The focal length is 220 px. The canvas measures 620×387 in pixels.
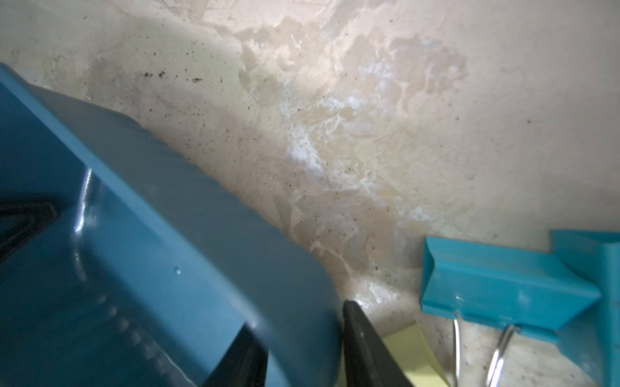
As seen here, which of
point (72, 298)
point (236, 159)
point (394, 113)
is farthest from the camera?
point (72, 298)

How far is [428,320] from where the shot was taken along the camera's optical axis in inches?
4.39

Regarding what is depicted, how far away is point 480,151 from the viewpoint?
0.103 m

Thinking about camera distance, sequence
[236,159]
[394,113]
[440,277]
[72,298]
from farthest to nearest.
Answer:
1. [72,298]
2. [236,159]
3. [394,113]
4. [440,277]

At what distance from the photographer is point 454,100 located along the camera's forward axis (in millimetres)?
106

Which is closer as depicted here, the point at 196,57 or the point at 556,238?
the point at 556,238

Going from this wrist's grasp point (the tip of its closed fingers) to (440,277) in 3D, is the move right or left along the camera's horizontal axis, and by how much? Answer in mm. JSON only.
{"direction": "right", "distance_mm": 56}

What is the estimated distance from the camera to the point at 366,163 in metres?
0.119

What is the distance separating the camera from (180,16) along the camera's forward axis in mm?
155

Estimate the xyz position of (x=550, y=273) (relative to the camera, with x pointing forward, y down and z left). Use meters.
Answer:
(0.084, 0.029, -0.094)

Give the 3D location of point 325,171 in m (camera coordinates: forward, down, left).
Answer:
(0.126, -0.011, -0.011)

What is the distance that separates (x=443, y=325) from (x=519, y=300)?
3.6 centimetres

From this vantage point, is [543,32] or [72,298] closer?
[543,32]

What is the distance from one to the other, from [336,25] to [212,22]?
8.7 cm

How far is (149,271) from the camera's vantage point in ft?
0.538

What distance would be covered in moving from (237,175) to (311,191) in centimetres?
5.2

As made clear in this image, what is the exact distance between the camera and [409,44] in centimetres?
11.1

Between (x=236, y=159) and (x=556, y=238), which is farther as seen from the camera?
(x=236, y=159)

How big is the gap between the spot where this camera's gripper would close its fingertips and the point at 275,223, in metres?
0.056

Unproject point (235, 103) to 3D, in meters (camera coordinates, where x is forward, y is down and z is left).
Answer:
(0.143, -0.055, 0.047)

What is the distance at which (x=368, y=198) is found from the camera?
0.390 feet

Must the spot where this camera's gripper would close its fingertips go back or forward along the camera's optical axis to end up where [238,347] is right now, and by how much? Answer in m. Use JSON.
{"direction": "back", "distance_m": 0.028}

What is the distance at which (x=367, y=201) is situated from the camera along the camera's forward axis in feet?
0.390

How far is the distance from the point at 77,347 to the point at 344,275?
190 millimetres

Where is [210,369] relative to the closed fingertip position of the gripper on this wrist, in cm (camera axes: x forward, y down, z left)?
(5.5, 6.4, 6.7)

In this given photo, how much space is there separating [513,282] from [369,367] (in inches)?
2.68

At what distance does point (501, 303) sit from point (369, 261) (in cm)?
5.6
